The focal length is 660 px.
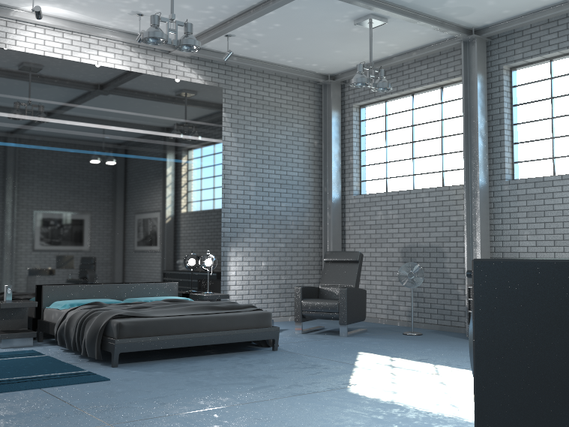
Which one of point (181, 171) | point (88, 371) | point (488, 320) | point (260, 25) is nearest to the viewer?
point (488, 320)

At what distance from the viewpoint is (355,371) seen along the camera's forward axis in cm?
600

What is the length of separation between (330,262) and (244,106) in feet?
9.04

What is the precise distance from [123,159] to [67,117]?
0.90 meters

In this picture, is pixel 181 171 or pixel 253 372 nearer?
pixel 253 372

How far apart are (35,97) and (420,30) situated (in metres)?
5.01

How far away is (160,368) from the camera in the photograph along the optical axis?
6065 mm

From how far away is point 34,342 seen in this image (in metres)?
7.78

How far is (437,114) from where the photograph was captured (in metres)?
9.77

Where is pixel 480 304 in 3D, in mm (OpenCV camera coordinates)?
(179, 83, 615)

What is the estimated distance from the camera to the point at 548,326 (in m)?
0.57

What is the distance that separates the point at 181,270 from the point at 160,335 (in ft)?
9.34

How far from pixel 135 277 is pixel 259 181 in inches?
101

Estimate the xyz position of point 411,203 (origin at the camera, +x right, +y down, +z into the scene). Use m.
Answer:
(1.87, -0.14, 9.83)

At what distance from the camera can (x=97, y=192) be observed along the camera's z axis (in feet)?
27.9

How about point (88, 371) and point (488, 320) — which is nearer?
point (488, 320)

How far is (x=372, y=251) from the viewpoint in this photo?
34.2 ft

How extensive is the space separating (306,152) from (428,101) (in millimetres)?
2137

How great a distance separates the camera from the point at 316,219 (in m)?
11.0

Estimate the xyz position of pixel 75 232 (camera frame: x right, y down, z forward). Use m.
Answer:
(-2.64, 0.24, 8.31)

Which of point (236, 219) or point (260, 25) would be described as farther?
point (236, 219)

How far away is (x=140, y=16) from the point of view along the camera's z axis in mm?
8154

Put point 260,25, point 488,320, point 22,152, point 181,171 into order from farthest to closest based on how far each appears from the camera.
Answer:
point 181,171, point 260,25, point 22,152, point 488,320
